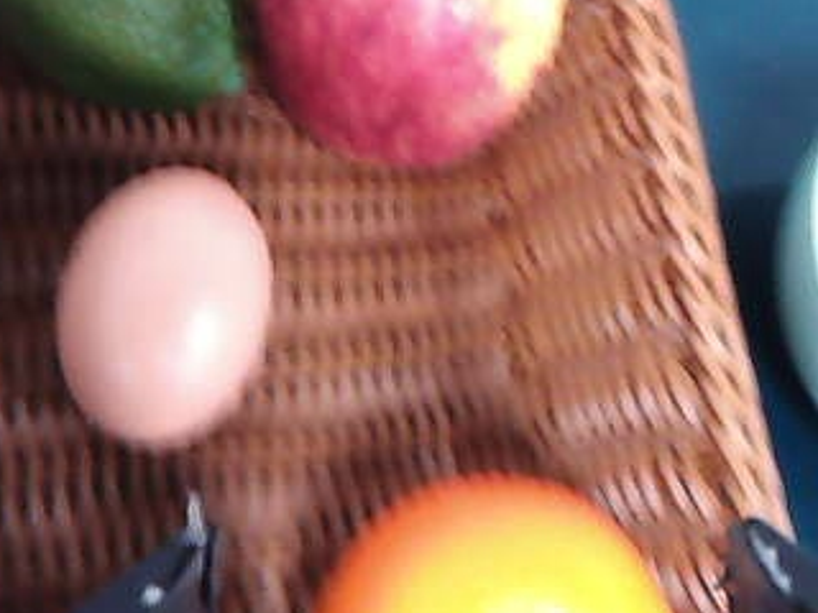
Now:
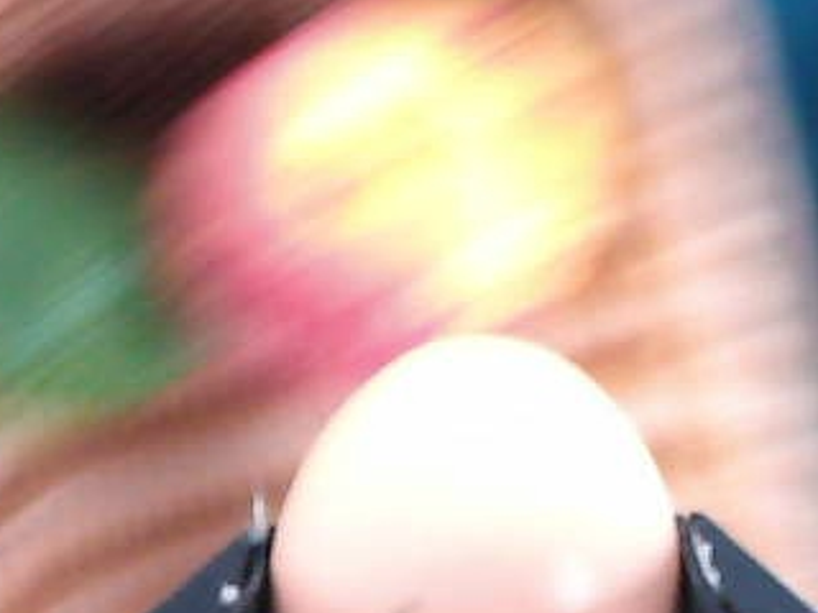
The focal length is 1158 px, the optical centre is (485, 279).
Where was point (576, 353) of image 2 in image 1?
[589, 153]
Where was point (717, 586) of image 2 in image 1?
on the gripper
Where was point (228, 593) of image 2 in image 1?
on the gripper
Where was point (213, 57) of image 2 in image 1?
out of view
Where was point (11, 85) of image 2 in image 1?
out of view
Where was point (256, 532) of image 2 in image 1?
on the gripper
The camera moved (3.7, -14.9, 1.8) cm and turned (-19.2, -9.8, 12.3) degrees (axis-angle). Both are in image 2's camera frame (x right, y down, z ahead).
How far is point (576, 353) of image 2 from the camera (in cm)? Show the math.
Same point in image 1: (589, 153)
Lens distortion: small
Corrected for the turn = (589, 153) rotated by (19.2, 9.8, -12.3) degrees = (737, -326)
Shift in y = -326 − 353 = -679 px
Pixels from centre = -326 − 279 = -605 px
Depth = (focal length × move down − pixels from centre × move ahead) / shift = (1158 × (-14.9) − (-605) × 1.8) / (-679) = (-17254.2 − (-1089)) / (-679) = -16165.2 / (-679) = 23.8 cm
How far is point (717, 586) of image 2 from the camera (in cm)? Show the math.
Same point in image 1: it moves with the camera, so can't triangulate
Depth ≈ 11.0 cm
